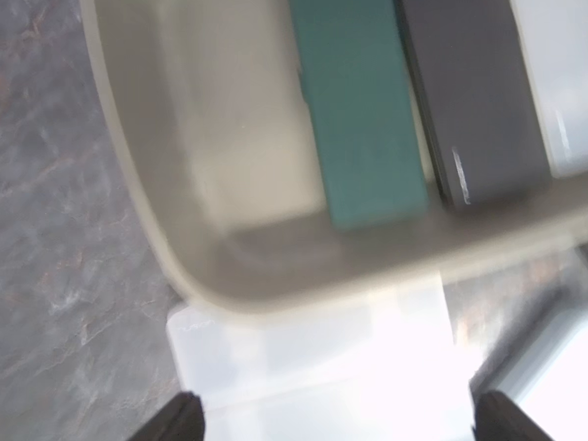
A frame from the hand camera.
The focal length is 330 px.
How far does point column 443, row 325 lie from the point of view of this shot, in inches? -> It's about 8.8 in away.
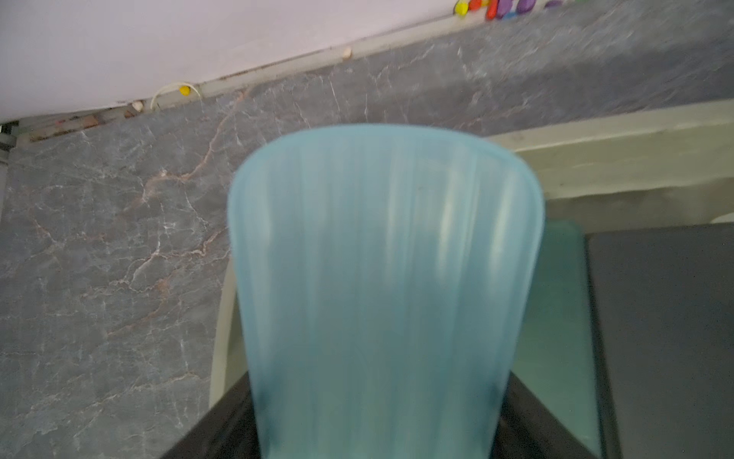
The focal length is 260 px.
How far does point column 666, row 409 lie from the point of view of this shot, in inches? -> It's about 4.5 in away.
